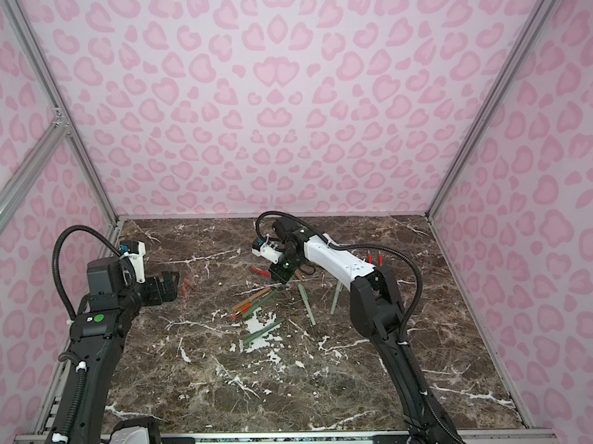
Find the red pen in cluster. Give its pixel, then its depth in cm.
(237, 314), 97.2 cm
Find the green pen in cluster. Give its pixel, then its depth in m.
(259, 303), 0.995 m
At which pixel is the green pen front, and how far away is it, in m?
(280, 321), 0.960 m
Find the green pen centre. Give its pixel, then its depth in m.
(302, 289), 1.025 m
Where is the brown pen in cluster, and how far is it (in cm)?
(269, 289), 102.3 cm
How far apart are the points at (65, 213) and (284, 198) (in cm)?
70.9
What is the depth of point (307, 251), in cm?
79.3
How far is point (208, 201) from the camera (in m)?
1.223
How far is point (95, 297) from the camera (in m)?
0.589
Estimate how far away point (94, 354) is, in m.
0.502
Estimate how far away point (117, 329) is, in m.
0.553
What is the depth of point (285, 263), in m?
0.930
